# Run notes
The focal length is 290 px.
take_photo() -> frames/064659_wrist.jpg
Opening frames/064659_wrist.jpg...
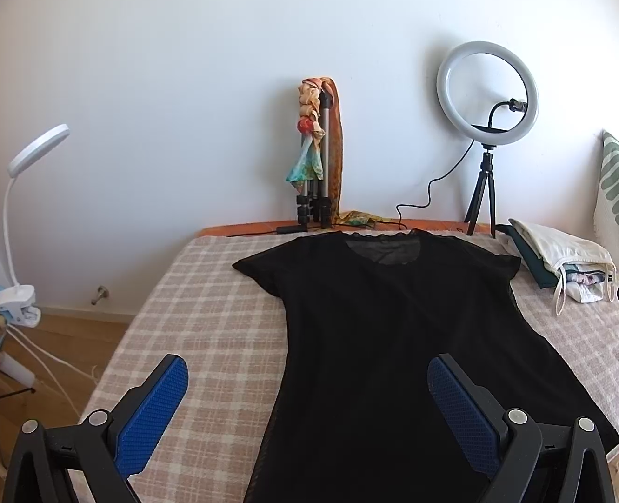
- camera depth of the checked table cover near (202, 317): 38.6 cm
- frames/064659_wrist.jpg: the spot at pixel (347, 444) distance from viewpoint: 20.5 cm
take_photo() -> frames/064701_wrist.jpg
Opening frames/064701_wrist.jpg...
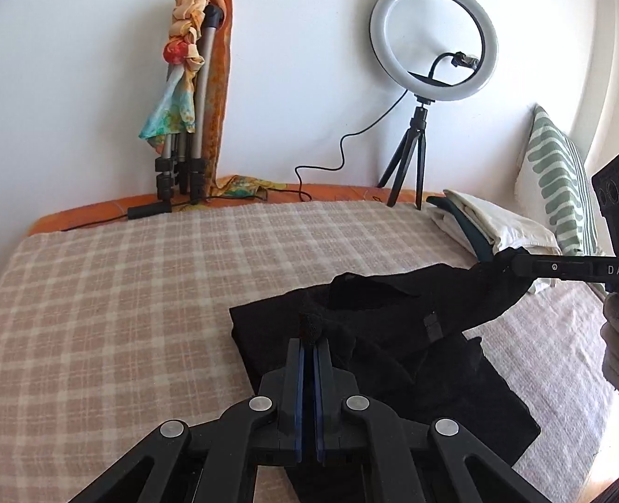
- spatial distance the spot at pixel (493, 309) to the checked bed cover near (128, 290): 33.9 cm
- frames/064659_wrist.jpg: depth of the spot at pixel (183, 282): 46.7 cm
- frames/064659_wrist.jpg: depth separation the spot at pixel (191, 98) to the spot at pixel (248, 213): 14.1 cm
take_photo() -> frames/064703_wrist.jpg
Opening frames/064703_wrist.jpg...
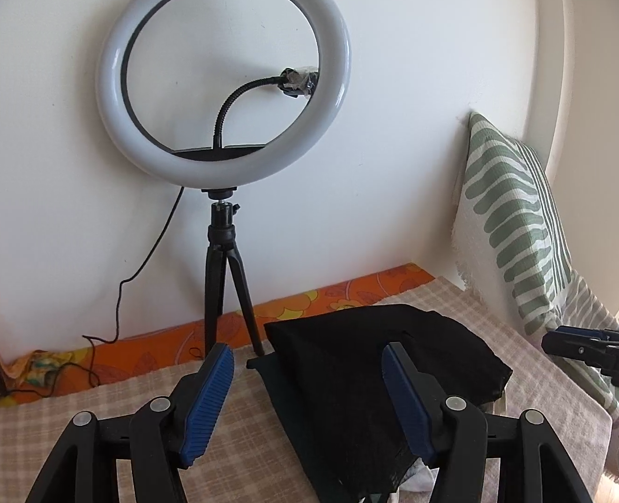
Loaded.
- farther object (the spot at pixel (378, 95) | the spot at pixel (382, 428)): The spot at pixel (378, 95)
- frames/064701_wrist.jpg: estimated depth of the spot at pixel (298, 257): 34.1 cm
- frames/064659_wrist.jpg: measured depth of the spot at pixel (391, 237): 57.8 cm
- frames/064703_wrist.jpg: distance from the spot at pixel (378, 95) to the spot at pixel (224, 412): 49.4 cm
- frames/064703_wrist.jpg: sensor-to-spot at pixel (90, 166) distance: 23.1 cm
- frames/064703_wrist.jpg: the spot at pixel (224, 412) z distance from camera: 27.6 cm
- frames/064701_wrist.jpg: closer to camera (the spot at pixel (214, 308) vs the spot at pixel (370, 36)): The spot at pixel (214, 308)
